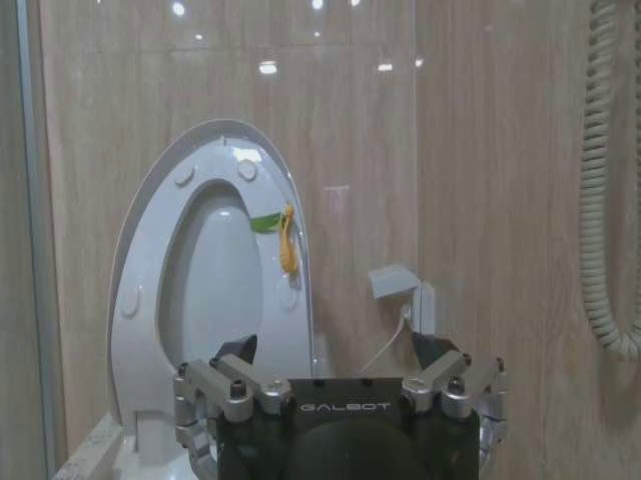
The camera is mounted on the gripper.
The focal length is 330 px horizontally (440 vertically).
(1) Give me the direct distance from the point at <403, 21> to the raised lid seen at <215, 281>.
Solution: ~744 mm
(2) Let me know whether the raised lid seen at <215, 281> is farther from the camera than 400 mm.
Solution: Yes
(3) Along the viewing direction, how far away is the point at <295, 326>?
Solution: ~583 mm
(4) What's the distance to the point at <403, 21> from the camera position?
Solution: ~914 mm
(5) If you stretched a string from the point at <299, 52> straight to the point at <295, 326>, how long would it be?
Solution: ~623 mm
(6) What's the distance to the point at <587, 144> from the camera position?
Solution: ~295 mm
